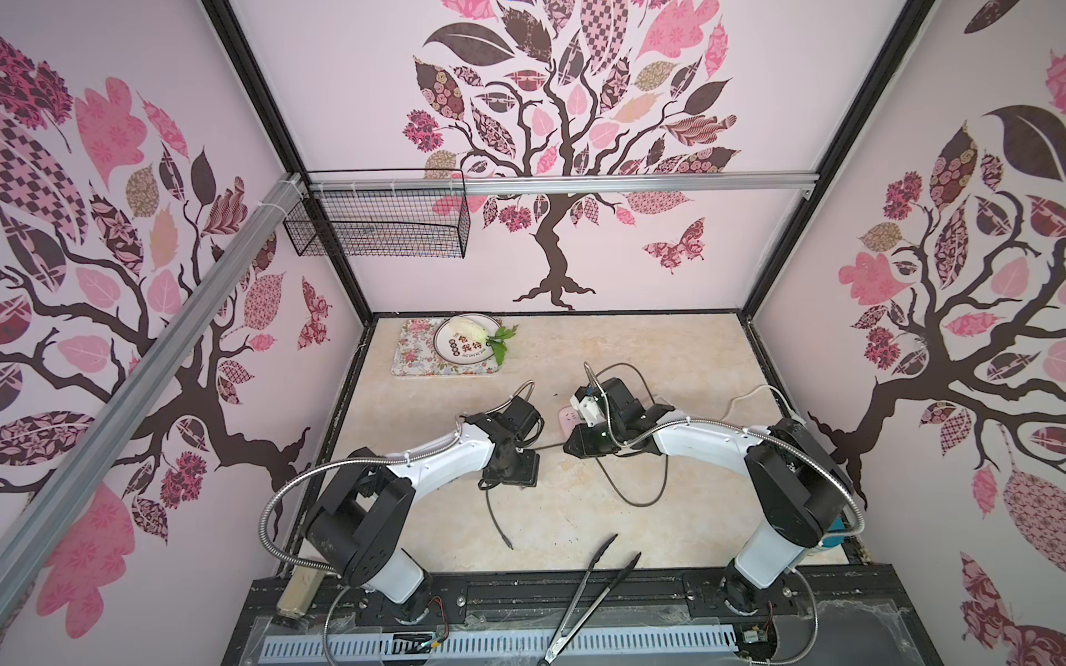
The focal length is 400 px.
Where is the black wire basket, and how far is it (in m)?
(378, 207), 0.949 m
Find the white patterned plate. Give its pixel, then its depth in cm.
(462, 339), 115.8 cm
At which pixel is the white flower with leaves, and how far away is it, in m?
(472, 327), 1.126 m
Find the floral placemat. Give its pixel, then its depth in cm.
(415, 354), 113.3 cm
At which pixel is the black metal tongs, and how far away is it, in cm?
(581, 619), 71.8 cm
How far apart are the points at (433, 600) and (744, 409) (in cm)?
82.2
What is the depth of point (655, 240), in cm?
110.8
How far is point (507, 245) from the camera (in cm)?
109.6
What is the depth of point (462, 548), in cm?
81.8
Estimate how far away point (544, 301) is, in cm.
123.5
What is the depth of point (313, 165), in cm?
91.2
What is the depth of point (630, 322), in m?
1.220
